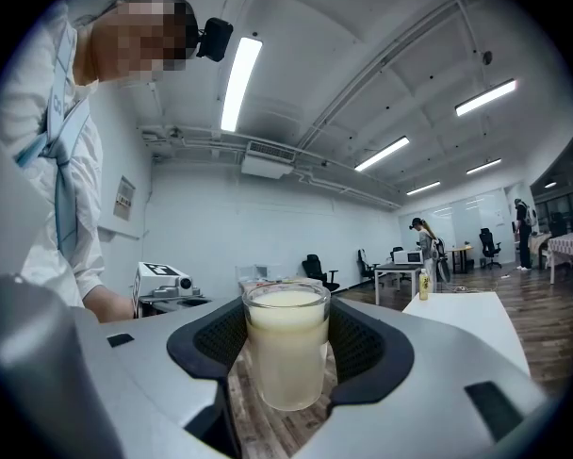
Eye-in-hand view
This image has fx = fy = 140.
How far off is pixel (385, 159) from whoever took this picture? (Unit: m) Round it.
Approx. 3.30 metres.
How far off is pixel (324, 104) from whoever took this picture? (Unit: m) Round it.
Approx. 1.68 metres.
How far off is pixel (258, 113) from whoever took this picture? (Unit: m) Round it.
Approx. 1.85 metres.
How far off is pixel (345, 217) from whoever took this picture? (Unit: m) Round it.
Approx. 3.77 metres.
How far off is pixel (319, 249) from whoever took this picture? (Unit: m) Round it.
Approx. 3.21 metres.
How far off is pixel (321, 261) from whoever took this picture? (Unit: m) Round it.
Approx. 3.18 metres.
